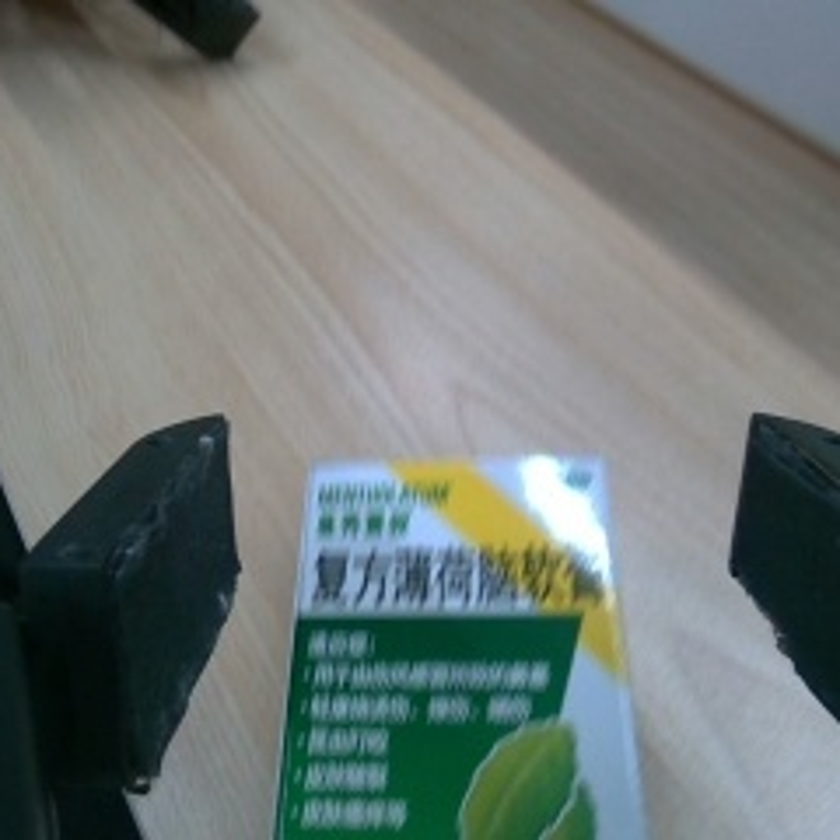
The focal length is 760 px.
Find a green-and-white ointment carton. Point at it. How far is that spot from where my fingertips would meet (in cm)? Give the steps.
Where the fingertips would meet: at (478, 463), depth ≈ 11.2 cm
Green-and-white ointment carton: at (460, 701), depth ≈ 10.0 cm
Forward = object depth − fingertip depth = 10.0 − 11.2 = -1.2 cm
Right of the fingertips ≈ -0.3 cm
Down from the fingertips ≈ 3.1 cm
Distance = √(forward² + right² + down²) = √((-1.2)² + (-0.3)² + 3.1²) = 3.3 cm
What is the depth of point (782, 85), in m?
0.20
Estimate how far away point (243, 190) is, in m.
0.22
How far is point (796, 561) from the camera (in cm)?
8.6
